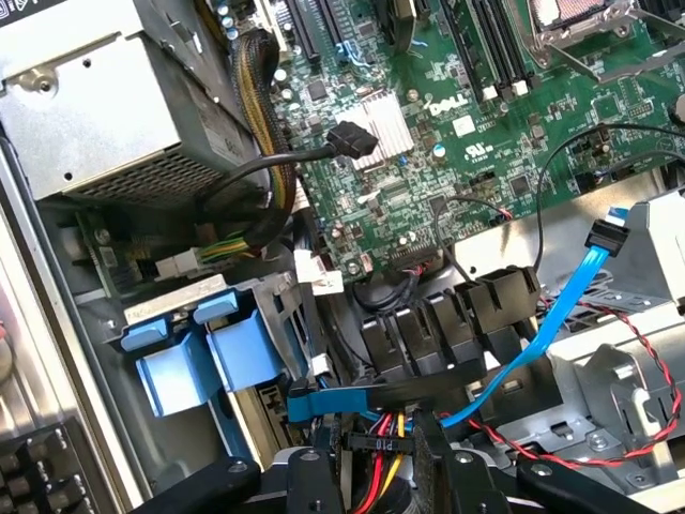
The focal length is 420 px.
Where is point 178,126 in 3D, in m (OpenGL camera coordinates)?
(-0.063, 0.052, -0.162)

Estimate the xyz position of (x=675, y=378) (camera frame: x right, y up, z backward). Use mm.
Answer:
(175, -61, -218)

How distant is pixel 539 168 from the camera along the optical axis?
0.298 meters

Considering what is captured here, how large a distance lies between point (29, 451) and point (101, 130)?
0.928 feet

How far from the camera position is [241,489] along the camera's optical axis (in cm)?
8.8

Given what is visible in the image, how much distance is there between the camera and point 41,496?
31.1 cm

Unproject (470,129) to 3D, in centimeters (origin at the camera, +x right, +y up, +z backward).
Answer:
(9.1, 9.4, -29.7)

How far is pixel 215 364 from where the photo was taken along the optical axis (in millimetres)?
175

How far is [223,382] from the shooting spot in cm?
17.3

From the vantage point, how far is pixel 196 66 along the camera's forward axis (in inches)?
8.15

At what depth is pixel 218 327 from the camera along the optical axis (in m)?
0.173

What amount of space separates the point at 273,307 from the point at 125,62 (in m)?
0.113

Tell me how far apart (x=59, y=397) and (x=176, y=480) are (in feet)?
0.727

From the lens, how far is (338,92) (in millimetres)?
301

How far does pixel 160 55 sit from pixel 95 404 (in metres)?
0.140

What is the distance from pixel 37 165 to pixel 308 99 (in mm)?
187

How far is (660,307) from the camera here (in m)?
0.221

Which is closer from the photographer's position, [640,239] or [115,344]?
[115,344]

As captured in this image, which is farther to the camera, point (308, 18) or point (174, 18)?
point (308, 18)

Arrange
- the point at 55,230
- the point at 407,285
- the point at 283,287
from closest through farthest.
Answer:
the point at 55,230 < the point at 283,287 < the point at 407,285

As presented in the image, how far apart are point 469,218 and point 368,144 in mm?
107

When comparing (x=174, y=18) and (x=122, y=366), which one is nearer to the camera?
(x=122, y=366)

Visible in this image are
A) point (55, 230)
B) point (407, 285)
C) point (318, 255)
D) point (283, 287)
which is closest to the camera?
point (55, 230)
